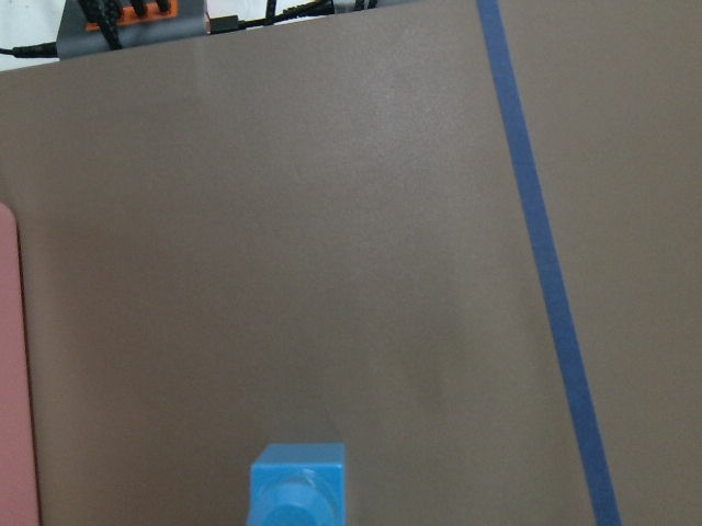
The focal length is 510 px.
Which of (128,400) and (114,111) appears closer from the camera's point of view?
(128,400)

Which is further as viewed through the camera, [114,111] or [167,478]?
[114,111]

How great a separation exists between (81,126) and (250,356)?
0.129 metres

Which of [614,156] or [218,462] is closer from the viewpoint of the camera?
[218,462]

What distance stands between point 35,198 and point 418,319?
0.573ft

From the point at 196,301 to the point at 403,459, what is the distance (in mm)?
107

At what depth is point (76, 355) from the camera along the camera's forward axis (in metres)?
0.210

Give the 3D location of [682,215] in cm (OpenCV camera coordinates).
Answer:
(14.6, -2.0, 22.3)

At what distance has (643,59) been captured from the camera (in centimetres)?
23.6

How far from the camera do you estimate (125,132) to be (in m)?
0.227

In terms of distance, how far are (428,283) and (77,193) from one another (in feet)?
0.519

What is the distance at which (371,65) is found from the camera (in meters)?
0.234

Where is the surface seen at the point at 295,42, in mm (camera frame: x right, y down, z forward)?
(-26, -102, 236)

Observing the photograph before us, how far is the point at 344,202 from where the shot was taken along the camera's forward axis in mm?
223

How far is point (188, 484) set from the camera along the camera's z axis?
0.661ft

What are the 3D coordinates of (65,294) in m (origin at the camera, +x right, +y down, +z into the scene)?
(-0.122, 0.014, 0.214)

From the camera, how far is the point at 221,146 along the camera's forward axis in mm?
227

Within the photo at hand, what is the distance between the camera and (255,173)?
22.5 centimetres

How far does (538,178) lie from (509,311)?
0.062 m

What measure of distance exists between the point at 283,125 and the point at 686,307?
192mm

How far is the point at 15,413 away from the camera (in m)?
0.192
